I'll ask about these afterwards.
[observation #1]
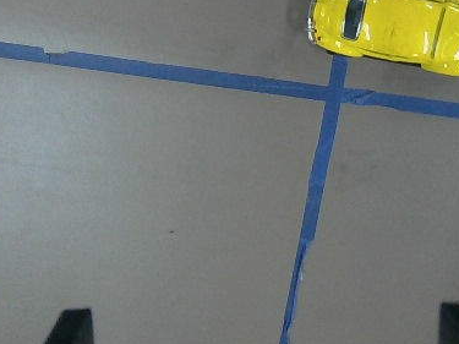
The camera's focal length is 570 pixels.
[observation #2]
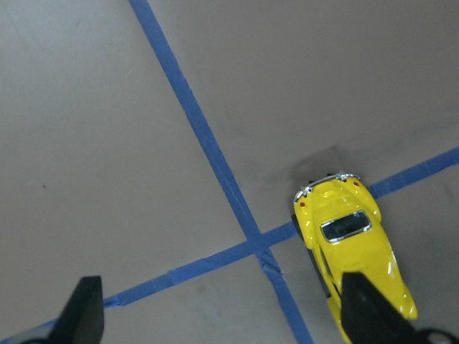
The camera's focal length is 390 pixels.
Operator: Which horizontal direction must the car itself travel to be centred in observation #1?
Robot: Left.
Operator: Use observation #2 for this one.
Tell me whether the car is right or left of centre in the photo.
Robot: Right.
